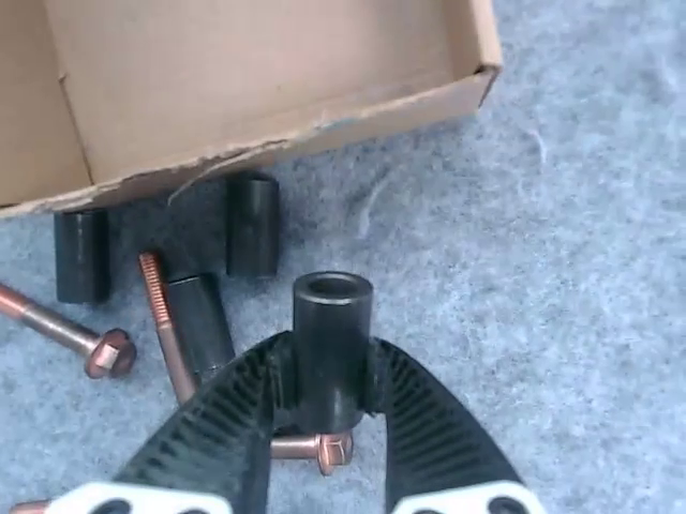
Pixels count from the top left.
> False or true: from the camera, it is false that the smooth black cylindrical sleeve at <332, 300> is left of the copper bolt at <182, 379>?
True.
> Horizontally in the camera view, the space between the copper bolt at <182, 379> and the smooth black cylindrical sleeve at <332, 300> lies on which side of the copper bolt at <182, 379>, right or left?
Right.
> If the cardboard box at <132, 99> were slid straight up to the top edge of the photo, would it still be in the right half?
No.
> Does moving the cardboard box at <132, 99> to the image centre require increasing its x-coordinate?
Yes.
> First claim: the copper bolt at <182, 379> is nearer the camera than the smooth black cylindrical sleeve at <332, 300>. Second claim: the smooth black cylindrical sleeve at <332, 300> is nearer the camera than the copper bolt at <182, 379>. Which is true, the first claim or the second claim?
The second claim.
